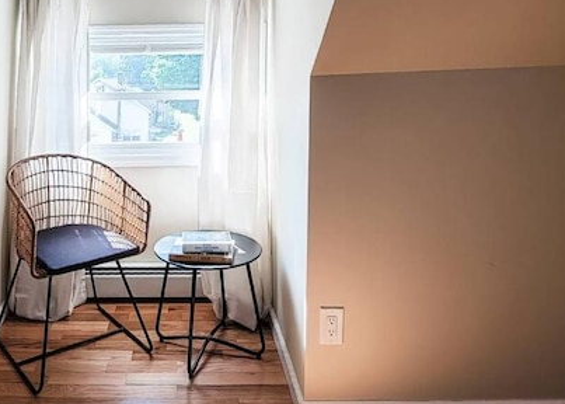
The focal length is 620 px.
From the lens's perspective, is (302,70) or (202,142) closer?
(302,70)

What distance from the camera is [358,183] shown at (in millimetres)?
1997

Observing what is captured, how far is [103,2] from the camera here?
124 inches

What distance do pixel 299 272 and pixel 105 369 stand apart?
0.90 m

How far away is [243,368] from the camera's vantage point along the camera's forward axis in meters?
2.53

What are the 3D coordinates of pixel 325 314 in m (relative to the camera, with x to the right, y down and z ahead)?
(0.14, 0.37, 2.04)

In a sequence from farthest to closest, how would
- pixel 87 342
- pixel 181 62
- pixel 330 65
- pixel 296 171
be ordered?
1. pixel 181 62
2. pixel 87 342
3. pixel 296 171
4. pixel 330 65

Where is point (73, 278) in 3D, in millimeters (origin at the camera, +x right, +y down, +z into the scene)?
(-1035, 378, 3086)

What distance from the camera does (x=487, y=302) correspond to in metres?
2.06

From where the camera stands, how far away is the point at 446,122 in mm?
1989

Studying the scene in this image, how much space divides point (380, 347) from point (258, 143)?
1280mm

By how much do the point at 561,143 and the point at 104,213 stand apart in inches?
82.5

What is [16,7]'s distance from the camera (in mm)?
2949

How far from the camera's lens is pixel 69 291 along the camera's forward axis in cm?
304

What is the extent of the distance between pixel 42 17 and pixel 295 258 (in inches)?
68.2

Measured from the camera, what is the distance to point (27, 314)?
9.93 ft

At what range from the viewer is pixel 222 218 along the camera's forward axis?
303cm

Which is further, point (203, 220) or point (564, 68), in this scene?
point (203, 220)

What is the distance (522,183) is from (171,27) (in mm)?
1951

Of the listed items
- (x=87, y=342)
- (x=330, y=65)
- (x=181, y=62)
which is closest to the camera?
(x=330, y=65)

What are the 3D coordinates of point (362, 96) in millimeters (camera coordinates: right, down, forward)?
(254, -336, 1965)

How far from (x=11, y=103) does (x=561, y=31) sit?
95.2 inches

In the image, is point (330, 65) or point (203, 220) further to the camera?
point (203, 220)
